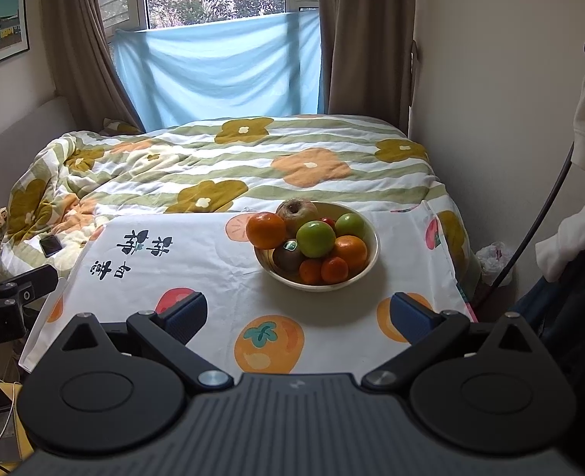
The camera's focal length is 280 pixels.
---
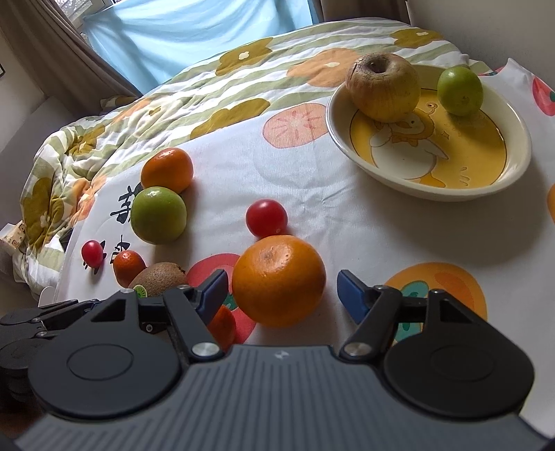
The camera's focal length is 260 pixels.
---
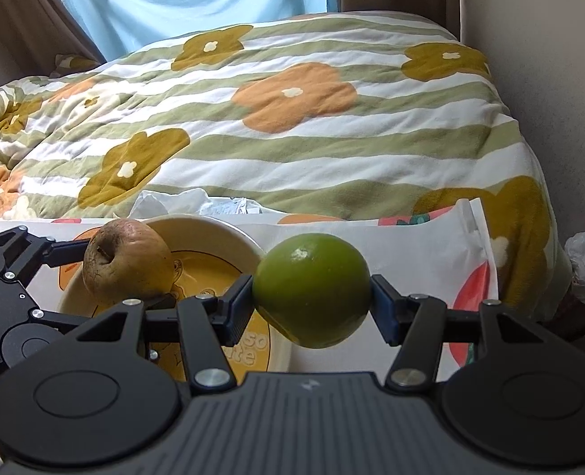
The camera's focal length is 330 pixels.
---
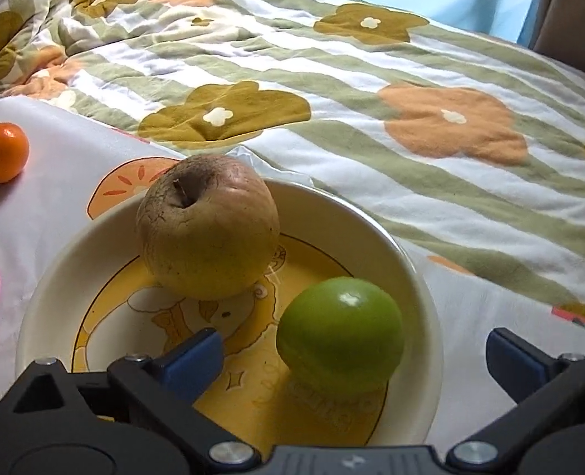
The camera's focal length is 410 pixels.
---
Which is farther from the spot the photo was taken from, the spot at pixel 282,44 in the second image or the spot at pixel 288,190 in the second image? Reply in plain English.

That would be the spot at pixel 282,44 in the second image.

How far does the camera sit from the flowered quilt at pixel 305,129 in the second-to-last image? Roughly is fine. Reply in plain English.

I'd estimate 26 in.

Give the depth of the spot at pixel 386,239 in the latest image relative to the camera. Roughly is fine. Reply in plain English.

Approximately 8 in.

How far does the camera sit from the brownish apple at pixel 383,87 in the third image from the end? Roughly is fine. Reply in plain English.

The brownish apple at pixel 383,87 in the third image from the end sits about 8 in away.

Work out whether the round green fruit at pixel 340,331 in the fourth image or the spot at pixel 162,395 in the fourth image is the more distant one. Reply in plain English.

The more distant is the round green fruit at pixel 340,331 in the fourth image.

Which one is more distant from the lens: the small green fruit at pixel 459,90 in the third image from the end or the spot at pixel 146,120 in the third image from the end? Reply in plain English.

The more distant is the spot at pixel 146,120 in the third image from the end.

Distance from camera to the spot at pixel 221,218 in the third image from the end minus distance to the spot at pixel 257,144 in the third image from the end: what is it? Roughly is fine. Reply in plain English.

Close to -2 in.

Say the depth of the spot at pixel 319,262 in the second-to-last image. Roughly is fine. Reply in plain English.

Close to 5 in.

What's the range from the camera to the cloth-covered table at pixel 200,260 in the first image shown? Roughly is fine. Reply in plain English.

19 in.

